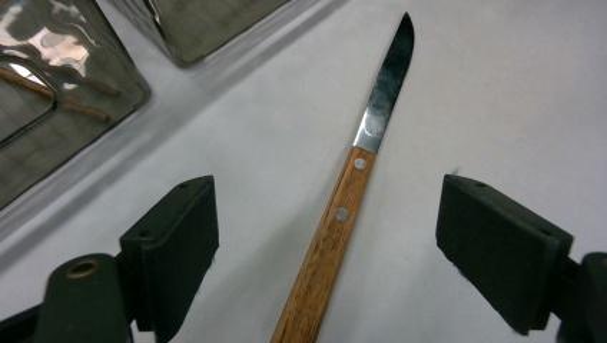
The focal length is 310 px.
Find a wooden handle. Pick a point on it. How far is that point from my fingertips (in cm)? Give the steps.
Where the fingertips would meet: at (329, 192), depth ≈ 11.4 cm
Wooden handle: at (298, 326), depth ≈ 12.2 cm
Forward = object depth - fingertip depth = 12.2 - 11.4 = 0.8 cm
Right of the fingertips ≈ -1.1 cm
Down from the fingertips ≈ 5.4 cm
Straight-line distance = sqrt(forward^2 + right^2 + down^2) = sqrt(0.8^2 + (-1.1)^2 + 5.4^2) = 5.6 cm
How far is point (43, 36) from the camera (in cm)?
10.8
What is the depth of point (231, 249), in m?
0.142
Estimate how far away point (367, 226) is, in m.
0.148
